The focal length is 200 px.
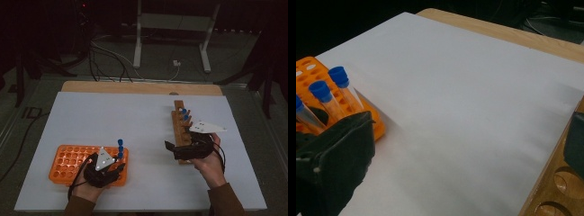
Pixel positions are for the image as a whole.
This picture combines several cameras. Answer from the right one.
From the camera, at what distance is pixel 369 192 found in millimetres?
234

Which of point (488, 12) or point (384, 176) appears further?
point (488, 12)

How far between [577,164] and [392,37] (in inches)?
19.67

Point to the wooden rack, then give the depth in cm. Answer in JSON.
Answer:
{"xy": [564, 179], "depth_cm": 13.1}

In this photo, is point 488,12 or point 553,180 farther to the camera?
point 488,12

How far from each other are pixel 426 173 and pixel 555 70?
0.277 meters

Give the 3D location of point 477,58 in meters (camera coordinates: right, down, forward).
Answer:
(0.074, -0.098, 0.386)

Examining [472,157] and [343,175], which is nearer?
[343,175]

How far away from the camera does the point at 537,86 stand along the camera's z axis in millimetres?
310

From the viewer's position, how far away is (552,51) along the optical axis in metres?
0.404

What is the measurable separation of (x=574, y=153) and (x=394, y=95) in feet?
0.991

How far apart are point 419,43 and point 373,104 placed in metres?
0.199

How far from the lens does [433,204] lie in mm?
214

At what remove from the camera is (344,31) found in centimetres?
85.7

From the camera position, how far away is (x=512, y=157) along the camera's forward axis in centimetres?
23.6

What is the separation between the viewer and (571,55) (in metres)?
0.385

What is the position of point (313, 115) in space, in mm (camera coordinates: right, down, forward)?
(-129, 8, 205)

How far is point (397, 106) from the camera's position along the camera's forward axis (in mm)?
326
